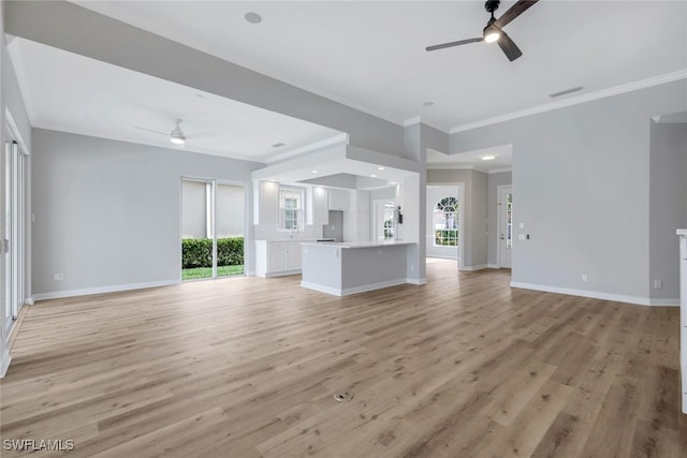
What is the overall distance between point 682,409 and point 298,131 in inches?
207

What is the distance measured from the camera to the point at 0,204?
8.25ft

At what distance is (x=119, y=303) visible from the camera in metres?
4.83

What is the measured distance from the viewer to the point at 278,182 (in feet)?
25.7

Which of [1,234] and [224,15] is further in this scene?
[224,15]

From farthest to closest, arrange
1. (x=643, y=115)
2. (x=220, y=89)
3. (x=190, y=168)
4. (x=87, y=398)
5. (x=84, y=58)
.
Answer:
(x=190, y=168), (x=643, y=115), (x=220, y=89), (x=84, y=58), (x=87, y=398)

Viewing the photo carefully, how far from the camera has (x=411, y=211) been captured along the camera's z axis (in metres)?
6.27

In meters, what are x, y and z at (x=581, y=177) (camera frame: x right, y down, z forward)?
(3.94, -0.85, 5.09)

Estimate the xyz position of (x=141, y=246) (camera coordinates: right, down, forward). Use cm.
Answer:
(-396, 34, 602)

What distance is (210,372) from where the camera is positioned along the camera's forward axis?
8.27 ft

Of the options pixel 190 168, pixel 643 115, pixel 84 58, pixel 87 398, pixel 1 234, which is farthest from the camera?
pixel 190 168

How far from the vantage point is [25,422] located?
1.88 metres

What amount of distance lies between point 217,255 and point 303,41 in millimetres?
5370

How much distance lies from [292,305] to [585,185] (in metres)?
5.12

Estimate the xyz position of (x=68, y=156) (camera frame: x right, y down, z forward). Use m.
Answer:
(-4.74, -1.26, 5.29)

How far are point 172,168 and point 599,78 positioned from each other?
7581 millimetres

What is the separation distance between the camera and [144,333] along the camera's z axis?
11.4 ft

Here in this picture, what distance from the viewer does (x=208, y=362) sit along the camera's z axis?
107 inches

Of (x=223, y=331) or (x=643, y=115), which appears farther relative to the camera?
(x=643, y=115)

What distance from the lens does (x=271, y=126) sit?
16.3 ft

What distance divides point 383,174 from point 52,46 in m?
4.99

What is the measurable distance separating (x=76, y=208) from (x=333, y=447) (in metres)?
6.09
